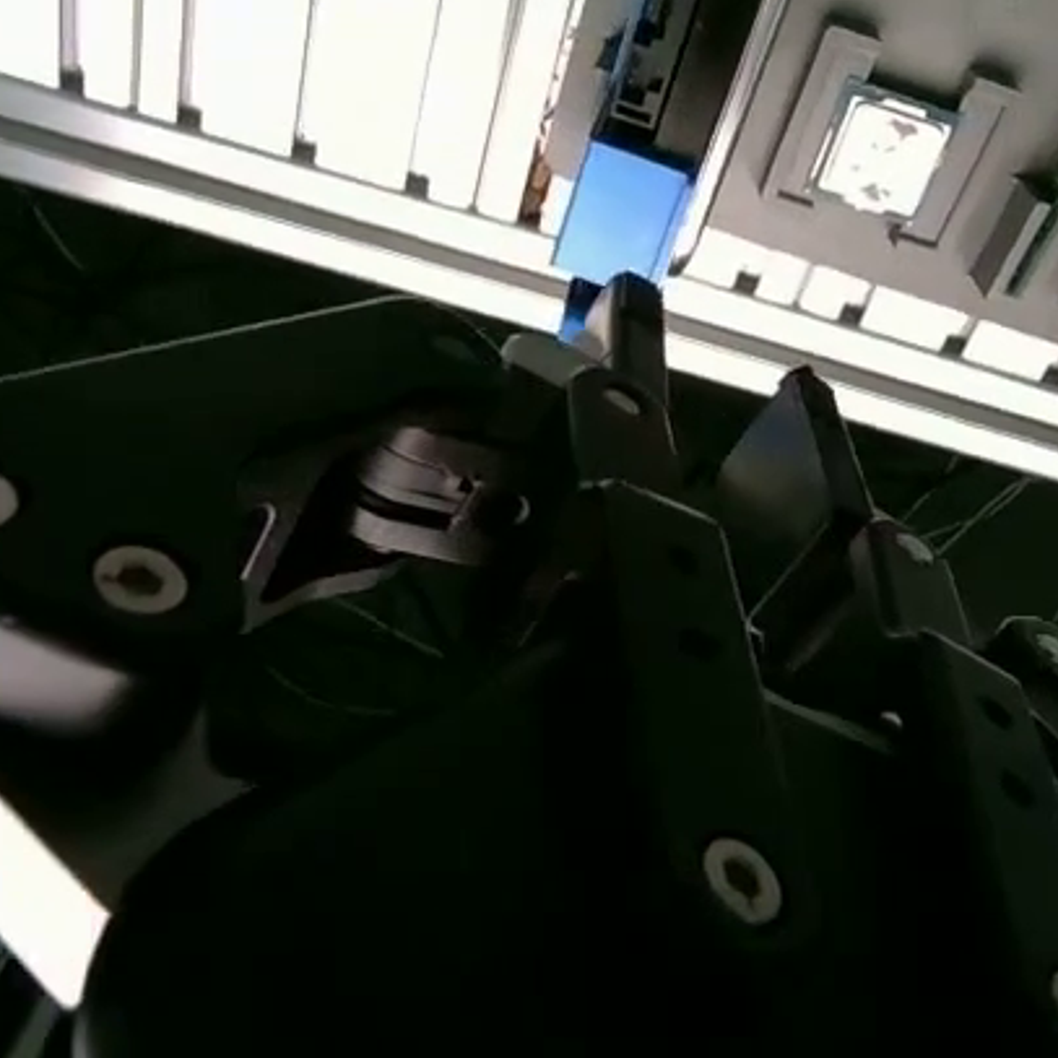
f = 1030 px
<question>open gripper how much for the disk? Tell me briefly.</question>
<answer>The disk measures 2.0 centimeters across.</answer>
<question>Estimate the true distance between the disk near (622, 222) and the processor chip near (874, 144). Use a full sentence.</question>
<answer>A straight line from the disk to the processor chip would be 15.6 centimeters long.</answer>
<question>I'm trying to tell which is farther from the camera, the disk or the processor chip. Use a full sentence.</question>
<answer>Given the disk and the processor chip, the farther one from the lens is the processor chip.</answer>
